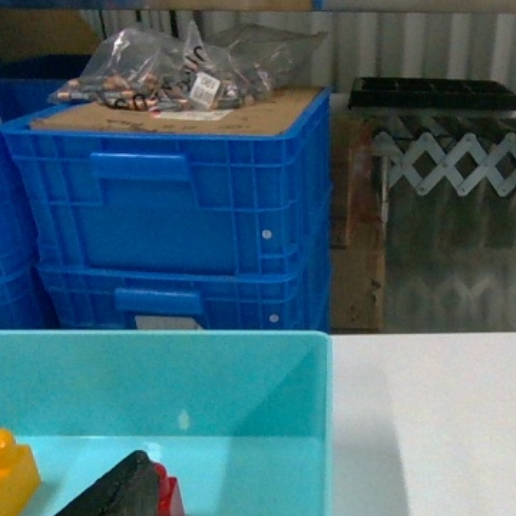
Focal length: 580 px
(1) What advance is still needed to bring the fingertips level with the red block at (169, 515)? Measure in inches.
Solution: I'd say 7.4 inches.
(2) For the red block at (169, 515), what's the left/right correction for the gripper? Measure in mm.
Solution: Just about 122 millimeters left.
